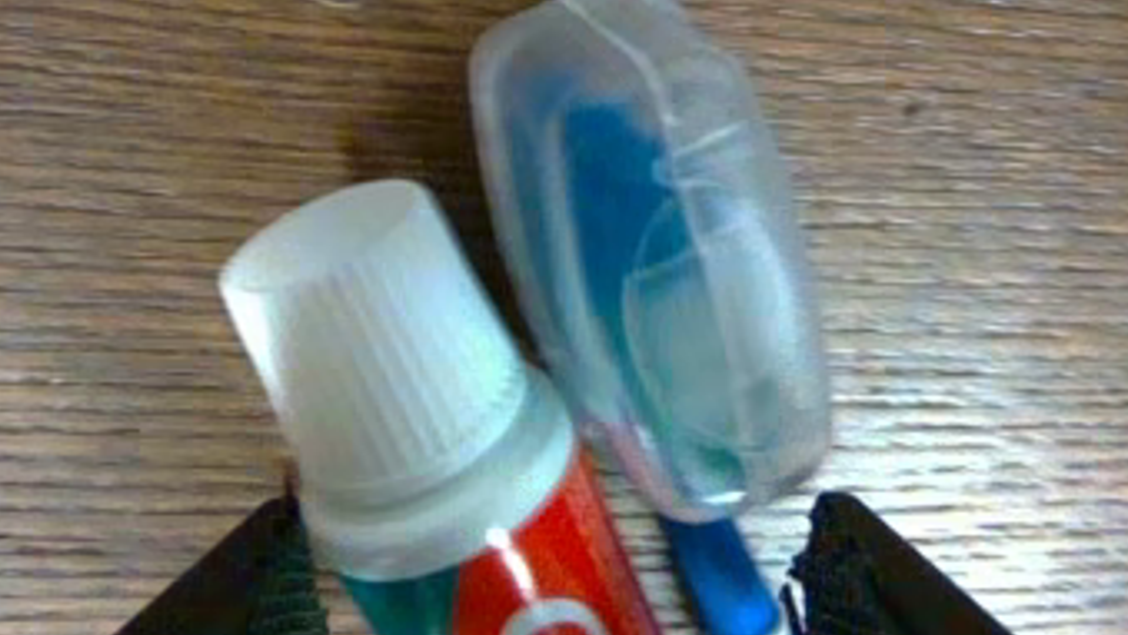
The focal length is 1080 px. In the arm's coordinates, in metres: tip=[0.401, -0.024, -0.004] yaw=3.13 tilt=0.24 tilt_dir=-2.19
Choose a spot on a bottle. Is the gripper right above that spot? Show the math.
Bottle: pixel (450, 497)
Going straight down, the gripper lands at: (557, 554)
Offset right in the image ≈ -0.009 m
Offset up in the image ≈ 0.012 m
Image right, in the arm's axes = (cos(yaw), sin(yaw)) = (cos(3.13), sin(3.13)) = (-1.000, 0.012)
Image up, in the arm's axes = (-sin(yaw), cos(yaw)) = (-0.012, -1.000)
Move = offset right × image right + offset up × image up = -0.009 × (-1.000, 0.012) + 0.012 × (-0.012, -1.000) = (0.009, -0.012) m
New position = tip + move = (0.401, -0.024) + (0.009, -0.012) = (0.410, -0.036) m
Distance to move = √(0.009² + (-0.012)²) = 0.015 m
Lined up (within 0.02 m)? 0.015 < 0.02, so yes
